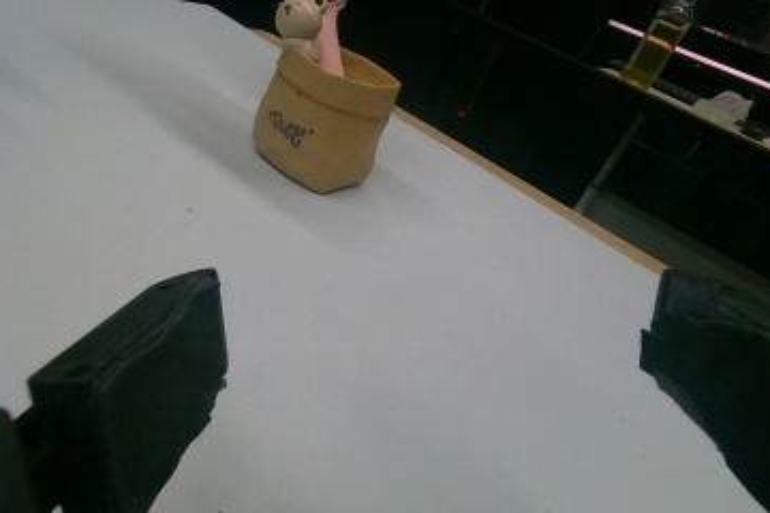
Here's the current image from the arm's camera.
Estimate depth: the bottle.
107cm
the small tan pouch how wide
8cm
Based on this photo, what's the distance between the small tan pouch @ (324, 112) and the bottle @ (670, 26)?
114cm
